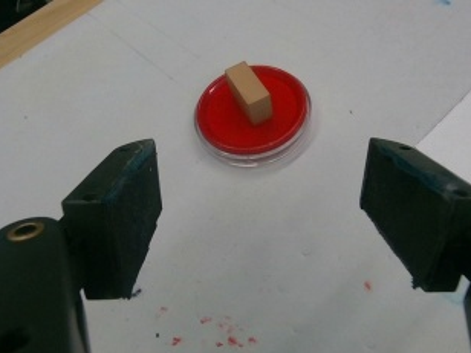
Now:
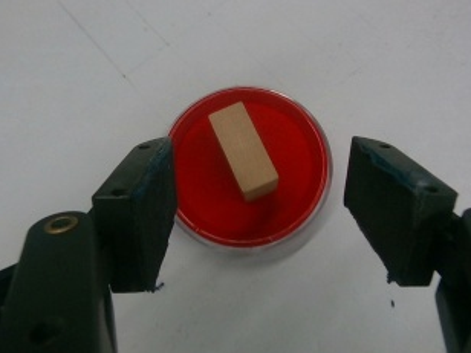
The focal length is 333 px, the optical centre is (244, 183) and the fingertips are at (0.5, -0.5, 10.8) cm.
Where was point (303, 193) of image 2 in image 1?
[291, 118]
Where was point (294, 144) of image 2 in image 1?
[283, 92]
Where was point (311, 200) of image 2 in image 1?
[296, 120]
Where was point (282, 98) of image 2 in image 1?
[273, 68]
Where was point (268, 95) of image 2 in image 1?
[264, 67]
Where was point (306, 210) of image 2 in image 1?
[293, 127]
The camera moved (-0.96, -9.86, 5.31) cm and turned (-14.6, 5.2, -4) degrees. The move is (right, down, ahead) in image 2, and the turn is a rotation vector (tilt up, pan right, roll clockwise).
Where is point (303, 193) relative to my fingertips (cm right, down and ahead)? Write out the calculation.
In image 1: (291, 118)
Lens distortion: small
With the camera's turn undone = (291, 118) rotated by (14.6, -5.2, 4) degrees = (271, 27)
Shift in y = 27 - 193 = -166 px
Pixels from centre = 27 - 183 = -156 px
Depth = (focal length * move down - pixels from centre * move ahead) / shift = (333 * (-9.86) - (-156) * 5.31) / (-166) = (-3283.38 - (-828.36)) / (-166) = -2455.02 / (-166) = 14.8 cm
Right of the camera = (x - centre x) * depth / focal length = (303 - 244) * 14.8 / 333 = 2.6 cm
Down from the camera = (y - centre y) * depth / focal length = (193 - 183) * 14.8 / 333 = 0.4 cm
From the fingertips = (right, down, depth) - fingertips = (2.6, 0.4, 14.8) - (0.5, -0.5, 10.8) = (2.1, 0.9, 4.0) cm
Would the fingertips close on that exact spot? no
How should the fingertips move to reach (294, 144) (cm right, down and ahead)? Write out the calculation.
In image 1: (283, 92)
Lens distortion: small
With the camera's turn undone = (283, 92) rotated by (14.6, -5.2, 4) degrees = (265, -5)
Shift in y = -5 - 144 = -149 px
Pixels from centre = -5 - 183 = -188 px
Depth = (focal length * move down - pixels from centre * move ahead) / shift = (333 * (-9.86) - (-188) * 5.31) / (-149) = (-3283.38 - (-998.28)) / (-149) = -2285.1 / (-149) = 15.3 cm
Right of the camera = (x - centre x) * depth / focal length = (294 - 244) * 15.3 / 333 = 2.3 cm
Down from the camera = (y - centre y) * depth / focal length = (144 - 183) * 15.3 / 333 = -1.8 cm
From the fingertips = (right, down, depth) - fingertips = (2.3, -1.8, 15.3) - (0.5, -0.5, 10.8) = (1.8, -1.3, 4.5) cm
Would the fingertips close on that exact spot? no
